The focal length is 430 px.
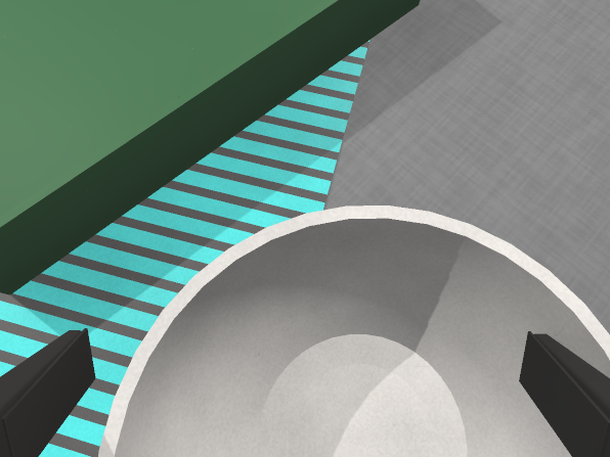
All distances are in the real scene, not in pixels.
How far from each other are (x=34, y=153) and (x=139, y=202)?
0.040m

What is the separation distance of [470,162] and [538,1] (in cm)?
7.8

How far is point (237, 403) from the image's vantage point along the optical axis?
4.49 inches

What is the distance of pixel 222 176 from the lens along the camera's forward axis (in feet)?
0.479

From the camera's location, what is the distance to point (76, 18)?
165 millimetres

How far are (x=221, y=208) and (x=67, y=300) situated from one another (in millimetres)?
54

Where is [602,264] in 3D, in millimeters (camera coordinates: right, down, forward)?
(92, 11, 134)

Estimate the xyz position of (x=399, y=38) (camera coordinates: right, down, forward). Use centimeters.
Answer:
(3.6, -7.2, 16.3)

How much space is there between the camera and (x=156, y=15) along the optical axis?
164 mm

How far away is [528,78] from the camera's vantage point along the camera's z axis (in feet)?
0.511

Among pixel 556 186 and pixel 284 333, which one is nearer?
pixel 284 333

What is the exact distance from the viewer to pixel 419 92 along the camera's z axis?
15.5 cm

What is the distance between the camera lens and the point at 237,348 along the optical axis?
112 mm

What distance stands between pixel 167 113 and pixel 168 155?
0.058 ft

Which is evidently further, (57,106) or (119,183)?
(57,106)

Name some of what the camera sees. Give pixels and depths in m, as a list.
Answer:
- bowl (353, 352): 0.123 m

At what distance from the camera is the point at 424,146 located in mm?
148

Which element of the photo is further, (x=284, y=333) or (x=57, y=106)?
(x=57, y=106)
